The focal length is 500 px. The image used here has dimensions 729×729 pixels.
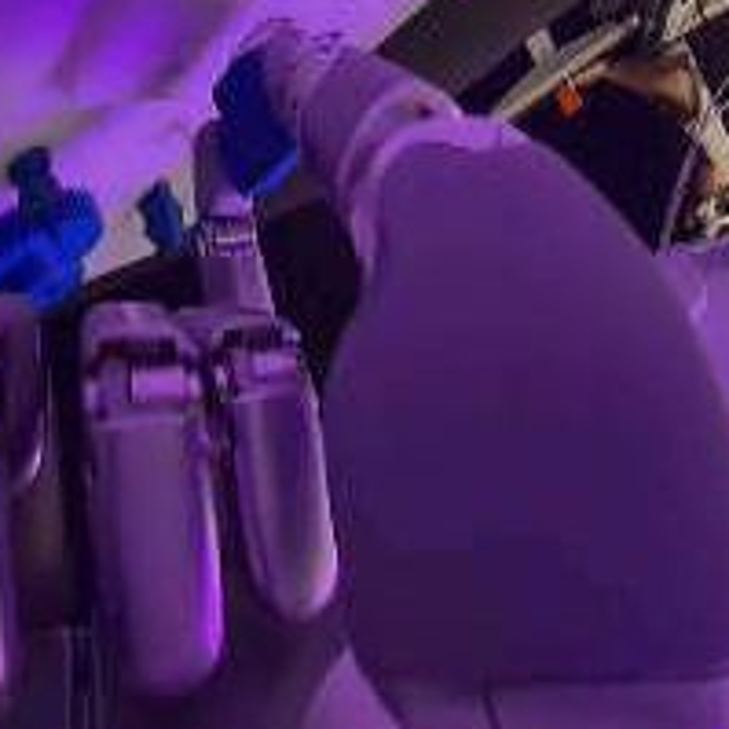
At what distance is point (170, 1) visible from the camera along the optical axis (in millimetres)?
93

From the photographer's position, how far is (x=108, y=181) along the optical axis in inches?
6.58

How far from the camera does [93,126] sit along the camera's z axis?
0.416 ft

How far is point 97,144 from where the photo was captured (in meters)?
0.14

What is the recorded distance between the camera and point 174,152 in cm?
18.7

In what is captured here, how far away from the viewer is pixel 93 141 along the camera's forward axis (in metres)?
0.13

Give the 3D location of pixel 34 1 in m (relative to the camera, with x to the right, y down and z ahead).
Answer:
(-0.064, -0.053, 0.070)

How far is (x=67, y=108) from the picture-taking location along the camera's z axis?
109 mm

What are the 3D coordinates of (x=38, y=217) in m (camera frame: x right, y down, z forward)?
(-0.092, -0.030, 0.118)

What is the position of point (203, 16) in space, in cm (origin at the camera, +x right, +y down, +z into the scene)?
(-4.1, -6.9, 10.6)

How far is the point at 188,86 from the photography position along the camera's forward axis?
0.436 ft

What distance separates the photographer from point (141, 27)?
0.09 meters
